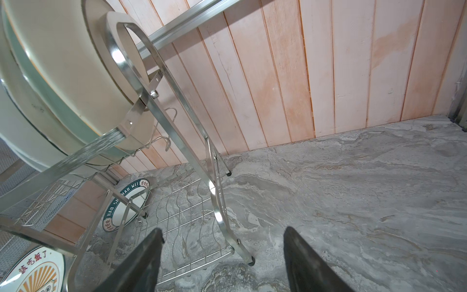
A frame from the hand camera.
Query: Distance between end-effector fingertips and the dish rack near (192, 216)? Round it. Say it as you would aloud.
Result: Forty-one centimetres
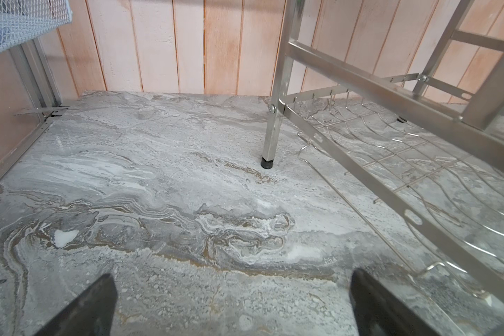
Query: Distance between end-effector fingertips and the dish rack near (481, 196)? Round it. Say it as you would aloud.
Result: Thirty-eight centimetres
